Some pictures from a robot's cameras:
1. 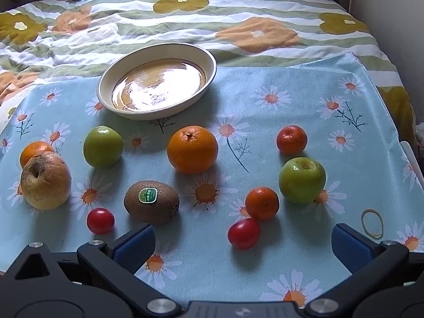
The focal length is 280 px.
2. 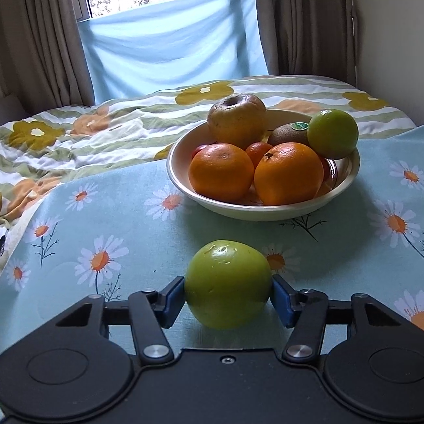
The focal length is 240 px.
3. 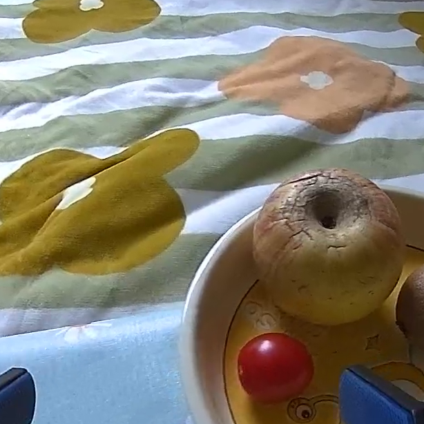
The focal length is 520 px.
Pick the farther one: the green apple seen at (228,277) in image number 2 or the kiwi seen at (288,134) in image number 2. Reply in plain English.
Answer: My answer is the kiwi.
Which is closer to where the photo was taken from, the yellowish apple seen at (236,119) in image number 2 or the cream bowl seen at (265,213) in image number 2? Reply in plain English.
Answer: The cream bowl sits closer.
